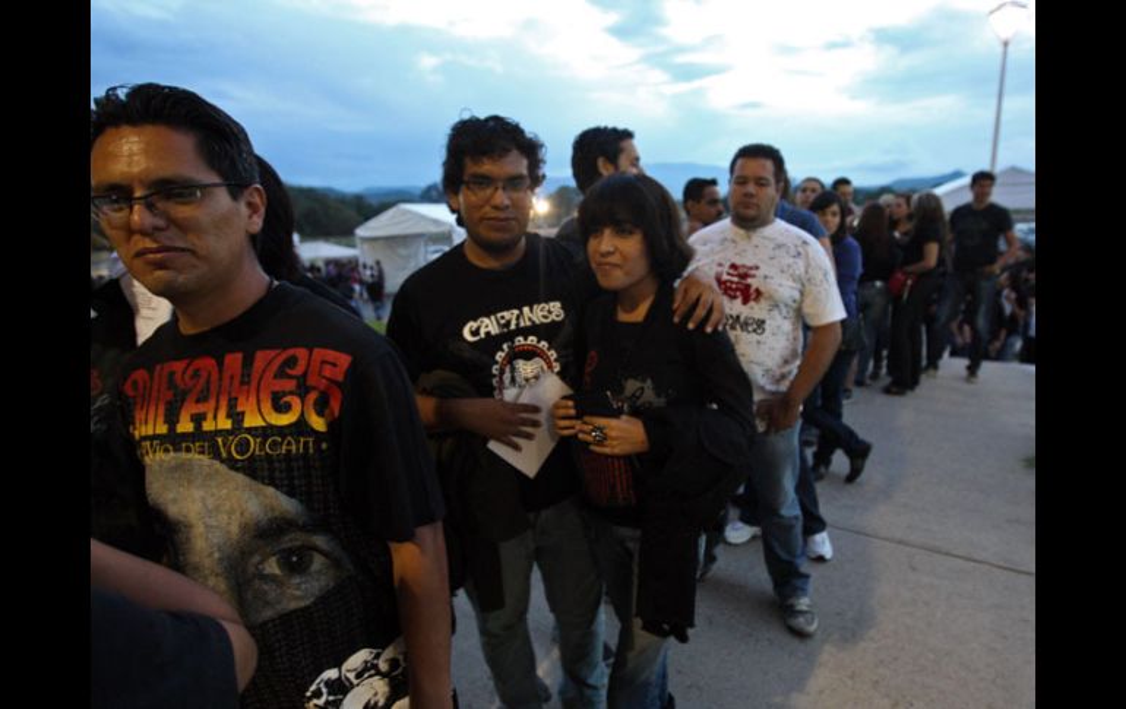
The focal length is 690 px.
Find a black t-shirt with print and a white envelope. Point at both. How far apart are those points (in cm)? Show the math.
Black t-shirt with print: at (499, 334), depth ≈ 134.8 cm
White envelope: at (546, 430), depth ≈ 136.8 cm
Offset across the image ≈ 21.3 cm
Depth offset = 136.8 - 134.8 = 2.0 cm
Distance = sqrt(offset across the image^2 + depth offset^2) = sqrt(21.3^2 + 2.0^2) = 21.4 cm
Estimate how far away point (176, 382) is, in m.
0.908
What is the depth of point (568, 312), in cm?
140.2
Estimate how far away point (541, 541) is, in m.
1.416
